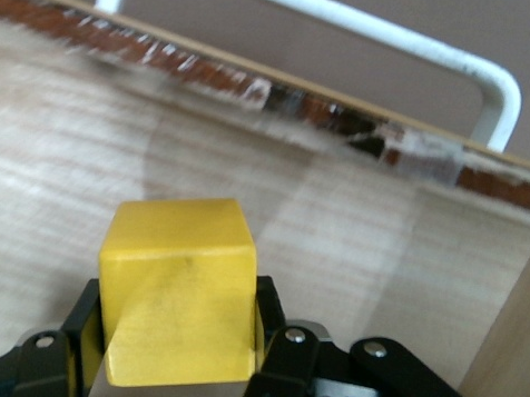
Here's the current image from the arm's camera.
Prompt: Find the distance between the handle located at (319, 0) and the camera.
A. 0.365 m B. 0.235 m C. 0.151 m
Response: C.

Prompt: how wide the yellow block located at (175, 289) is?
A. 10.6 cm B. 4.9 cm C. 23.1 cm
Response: B.

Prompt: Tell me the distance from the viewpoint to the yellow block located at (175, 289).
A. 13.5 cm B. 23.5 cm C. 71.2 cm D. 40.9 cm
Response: A.

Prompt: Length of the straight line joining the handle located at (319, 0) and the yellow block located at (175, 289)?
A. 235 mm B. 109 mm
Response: B.

